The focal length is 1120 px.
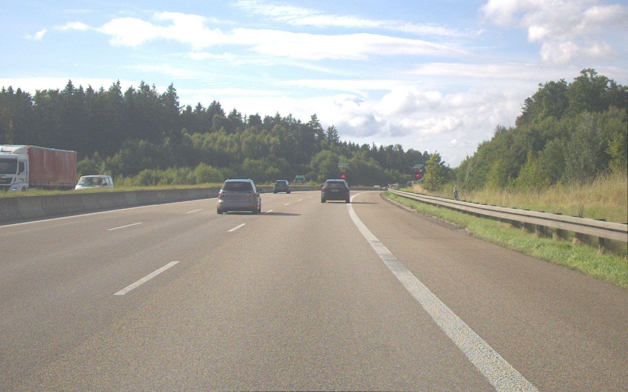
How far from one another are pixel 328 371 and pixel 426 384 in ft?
2.73

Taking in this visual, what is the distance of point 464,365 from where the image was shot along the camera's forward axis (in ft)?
29.9

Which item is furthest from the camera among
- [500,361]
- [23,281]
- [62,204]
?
[62,204]

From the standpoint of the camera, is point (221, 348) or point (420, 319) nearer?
point (221, 348)

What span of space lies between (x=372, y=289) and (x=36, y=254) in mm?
8563

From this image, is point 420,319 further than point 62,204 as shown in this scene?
No

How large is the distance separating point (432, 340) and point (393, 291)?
4651mm

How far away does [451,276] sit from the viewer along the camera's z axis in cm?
1729

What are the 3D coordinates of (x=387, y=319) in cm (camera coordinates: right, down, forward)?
(81, 137, 1207)

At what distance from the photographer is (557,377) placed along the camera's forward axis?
8.64m

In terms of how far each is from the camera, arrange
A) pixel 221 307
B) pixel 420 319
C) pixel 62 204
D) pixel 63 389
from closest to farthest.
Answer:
pixel 63 389
pixel 420 319
pixel 221 307
pixel 62 204

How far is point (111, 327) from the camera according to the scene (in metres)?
11.2

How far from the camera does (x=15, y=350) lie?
9.68m

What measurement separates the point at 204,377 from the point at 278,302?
17.0ft

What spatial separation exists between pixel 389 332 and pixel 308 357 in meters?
1.70

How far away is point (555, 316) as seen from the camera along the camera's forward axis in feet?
40.6

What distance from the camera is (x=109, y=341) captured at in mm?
10285

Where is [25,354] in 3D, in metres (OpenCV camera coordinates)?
(-2.44, 1.37, 9.54)

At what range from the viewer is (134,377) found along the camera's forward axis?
852 centimetres

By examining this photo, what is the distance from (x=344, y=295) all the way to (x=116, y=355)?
17.9 feet

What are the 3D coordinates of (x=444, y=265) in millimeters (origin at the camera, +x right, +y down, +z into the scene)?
(2317, 1273, 19599)

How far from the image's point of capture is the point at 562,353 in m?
9.87
